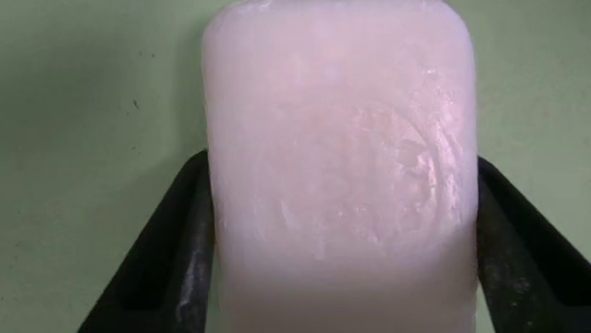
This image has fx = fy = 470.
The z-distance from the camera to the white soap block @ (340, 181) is ten centimetres.
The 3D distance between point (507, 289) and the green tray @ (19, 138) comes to thirteen centimetres.
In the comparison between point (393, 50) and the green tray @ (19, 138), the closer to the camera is point (393, 50).
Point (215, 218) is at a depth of eleven centimetres.
